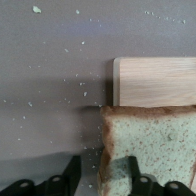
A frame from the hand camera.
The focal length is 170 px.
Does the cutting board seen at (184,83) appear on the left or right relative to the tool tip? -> Right.
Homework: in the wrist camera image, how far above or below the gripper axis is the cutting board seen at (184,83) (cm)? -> Up: 8.1 cm.
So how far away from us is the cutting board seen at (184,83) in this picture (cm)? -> 17.2 cm.
